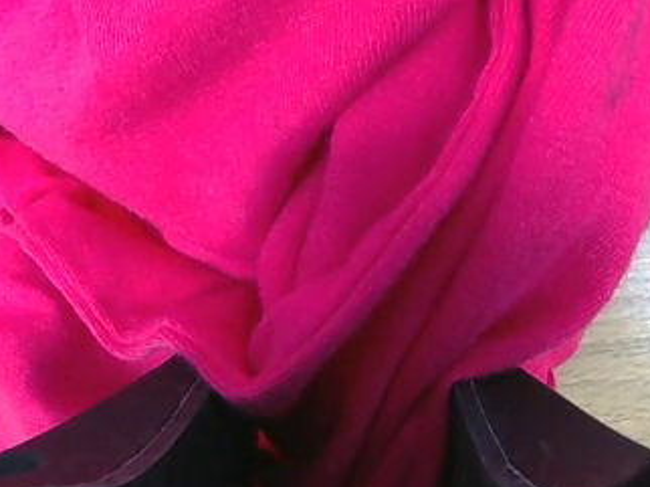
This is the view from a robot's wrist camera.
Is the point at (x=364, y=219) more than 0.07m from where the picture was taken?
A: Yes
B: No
A: Yes
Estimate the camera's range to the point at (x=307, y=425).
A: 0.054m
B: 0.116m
B: 0.116m
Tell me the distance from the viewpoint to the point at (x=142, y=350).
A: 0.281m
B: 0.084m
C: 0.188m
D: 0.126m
D: 0.126m
